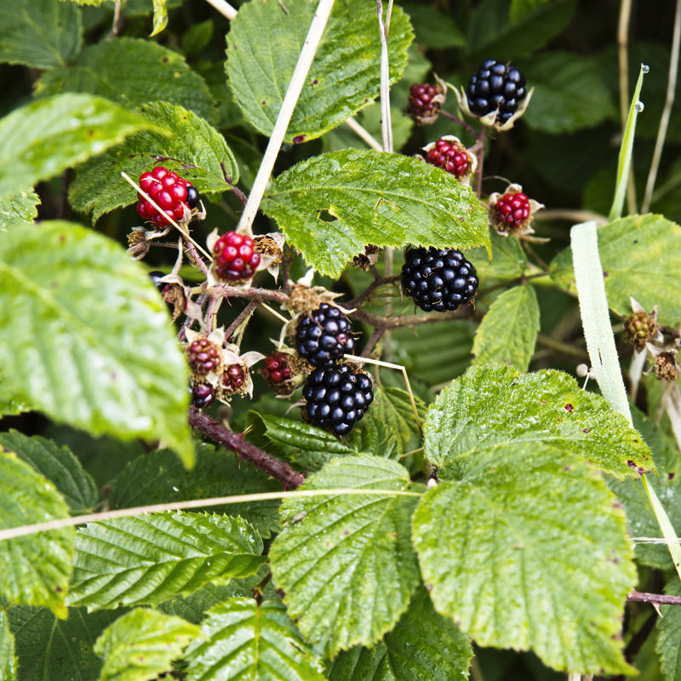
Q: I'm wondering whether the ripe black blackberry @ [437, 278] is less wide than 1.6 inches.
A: yes
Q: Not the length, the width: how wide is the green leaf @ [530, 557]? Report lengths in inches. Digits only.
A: 2.2
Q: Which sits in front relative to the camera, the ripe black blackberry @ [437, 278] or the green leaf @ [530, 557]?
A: green leaf
